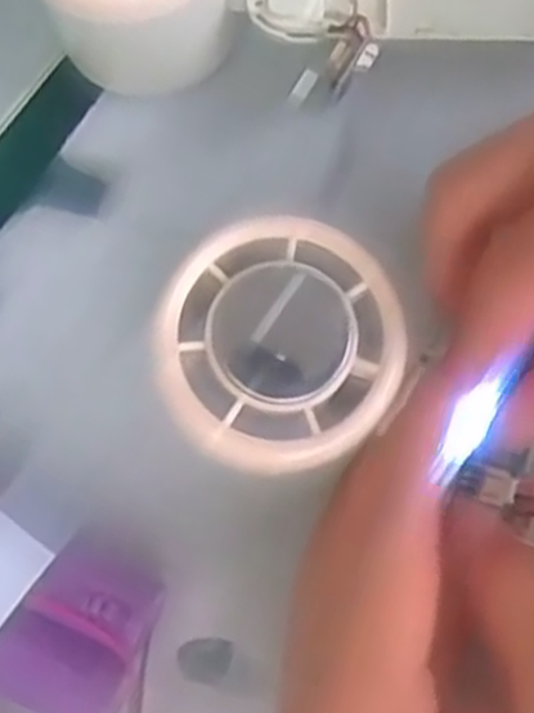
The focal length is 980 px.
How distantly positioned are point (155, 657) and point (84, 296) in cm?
9.5

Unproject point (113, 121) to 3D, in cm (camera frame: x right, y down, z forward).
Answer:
(-4.6, -7.0, 28.9)

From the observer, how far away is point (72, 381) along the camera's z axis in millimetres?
273

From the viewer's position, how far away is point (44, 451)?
0.268 m

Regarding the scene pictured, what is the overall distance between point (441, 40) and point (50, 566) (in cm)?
16.7

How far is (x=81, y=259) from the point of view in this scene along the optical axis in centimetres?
28.0

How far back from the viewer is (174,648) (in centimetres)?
25.6

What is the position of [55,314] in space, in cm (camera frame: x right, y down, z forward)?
(-5.8, -1.2, 27.8)

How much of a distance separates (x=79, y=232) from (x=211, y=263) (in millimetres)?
77

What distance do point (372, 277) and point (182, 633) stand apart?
0.103 metres

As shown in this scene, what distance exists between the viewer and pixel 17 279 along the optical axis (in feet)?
0.922

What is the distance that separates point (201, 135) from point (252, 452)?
11.4 cm

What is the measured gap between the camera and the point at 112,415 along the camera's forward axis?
0.270m

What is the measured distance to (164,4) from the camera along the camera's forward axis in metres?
0.243

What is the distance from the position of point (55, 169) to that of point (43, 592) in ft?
0.390

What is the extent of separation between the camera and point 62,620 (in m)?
0.243

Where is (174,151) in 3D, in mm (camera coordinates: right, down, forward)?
(-27, -61, 286)

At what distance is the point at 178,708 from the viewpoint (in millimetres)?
252
